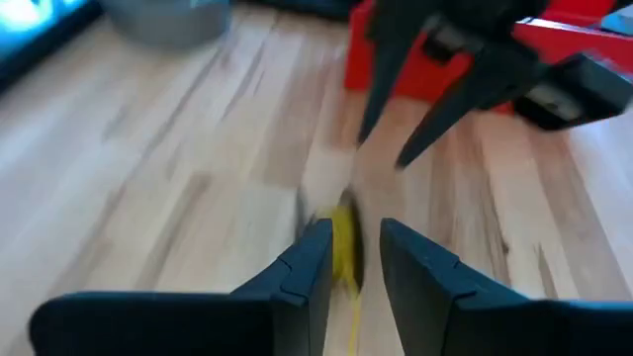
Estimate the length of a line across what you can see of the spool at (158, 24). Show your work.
True size ~ 12.8 cm
Opposite edges: (114, 24), (228, 24)
Size in the image = 228 - 114 = 114 px
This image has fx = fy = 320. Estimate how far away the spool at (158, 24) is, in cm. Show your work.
Depth = focal length * true size / size in the image = 320 * 12.8 / 114 = 35.9 cm
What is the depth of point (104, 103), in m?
0.285
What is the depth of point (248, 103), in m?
0.310
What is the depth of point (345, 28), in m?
0.419
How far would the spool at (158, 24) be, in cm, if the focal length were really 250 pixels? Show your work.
Depth = focal length * true size / size in the image = 250 * 12.8 / 114 = 28.1 cm
